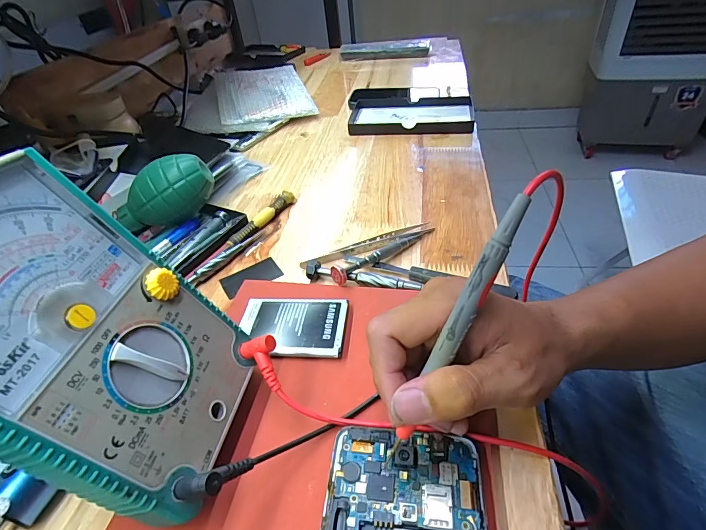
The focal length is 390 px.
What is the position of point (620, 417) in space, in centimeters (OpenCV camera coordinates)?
(26.7, 15.2, 39.1)

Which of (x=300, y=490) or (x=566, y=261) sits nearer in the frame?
(x=300, y=490)

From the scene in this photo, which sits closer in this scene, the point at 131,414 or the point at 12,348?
the point at 12,348

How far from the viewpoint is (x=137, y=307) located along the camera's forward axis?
7.77 inches

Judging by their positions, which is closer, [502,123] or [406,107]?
[406,107]

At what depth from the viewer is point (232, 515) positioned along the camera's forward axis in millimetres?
200

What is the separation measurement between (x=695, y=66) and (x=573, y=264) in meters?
1.132

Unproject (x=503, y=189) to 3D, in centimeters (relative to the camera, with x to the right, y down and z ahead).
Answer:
(73.7, -36.9, 191.3)

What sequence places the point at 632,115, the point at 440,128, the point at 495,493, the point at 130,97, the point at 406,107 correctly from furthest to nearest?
the point at 632,115
the point at 130,97
the point at 406,107
the point at 440,128
the point at 495,493

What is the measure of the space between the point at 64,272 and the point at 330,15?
1.163 meters

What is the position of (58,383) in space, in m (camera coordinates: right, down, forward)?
(-0.120, 0.048, 0.160)

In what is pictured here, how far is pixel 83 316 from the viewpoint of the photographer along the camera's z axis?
0.575ft

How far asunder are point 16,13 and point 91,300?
57.0cm

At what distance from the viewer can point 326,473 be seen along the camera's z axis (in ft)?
0.694

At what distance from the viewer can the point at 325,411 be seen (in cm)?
24.1

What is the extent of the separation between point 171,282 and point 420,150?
15.56 inches

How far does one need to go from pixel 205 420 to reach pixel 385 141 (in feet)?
1.478

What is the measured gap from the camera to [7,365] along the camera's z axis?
15.3 cm

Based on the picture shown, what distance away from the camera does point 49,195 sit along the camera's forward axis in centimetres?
18.6

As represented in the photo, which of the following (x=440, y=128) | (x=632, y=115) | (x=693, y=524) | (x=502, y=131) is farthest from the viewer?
(x=502, y=131)

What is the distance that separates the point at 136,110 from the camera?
0.755 metres

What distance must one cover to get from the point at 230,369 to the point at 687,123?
7.991 ft

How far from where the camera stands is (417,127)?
551 mm
